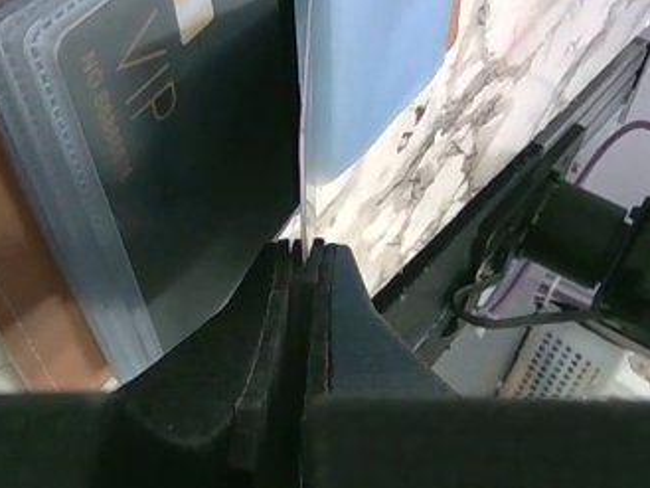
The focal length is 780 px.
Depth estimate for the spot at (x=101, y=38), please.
It's 4.1 inches away.
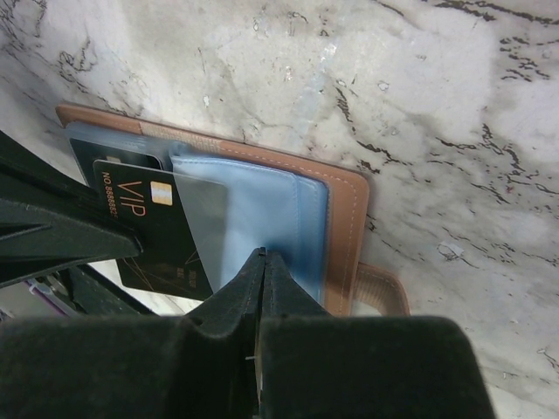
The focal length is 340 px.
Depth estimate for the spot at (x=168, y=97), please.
It's 5.3 inches away.
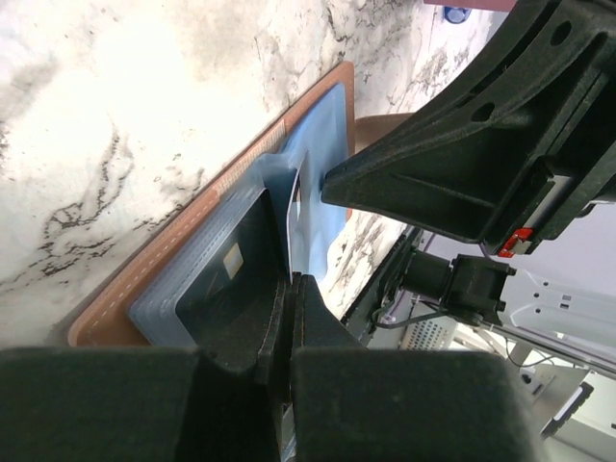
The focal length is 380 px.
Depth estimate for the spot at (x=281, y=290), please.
It's 4.8 inches away.
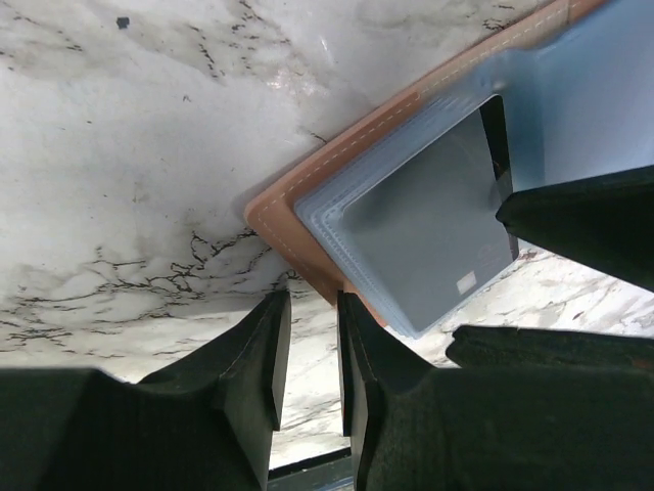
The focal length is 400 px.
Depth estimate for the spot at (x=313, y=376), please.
It's 8.1 inches away.
